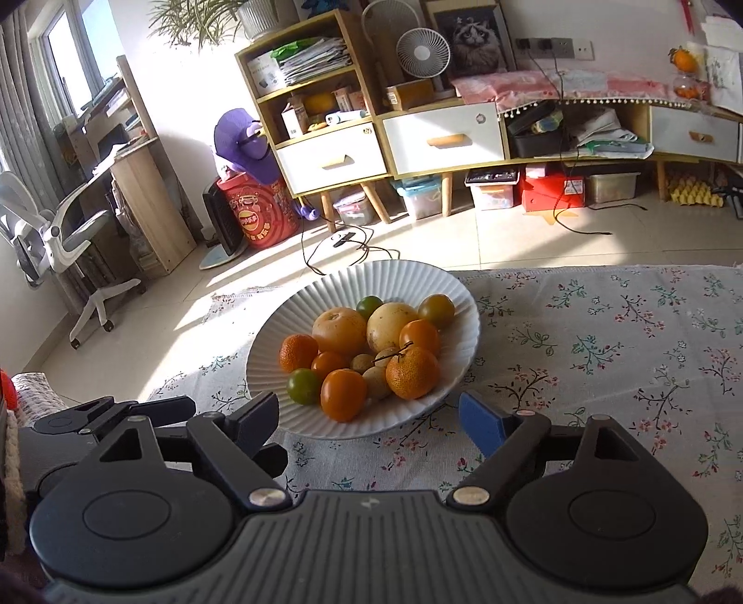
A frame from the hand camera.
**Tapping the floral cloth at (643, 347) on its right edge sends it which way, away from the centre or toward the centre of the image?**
Toward the centre.

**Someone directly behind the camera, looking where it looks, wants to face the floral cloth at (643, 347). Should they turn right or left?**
Right.

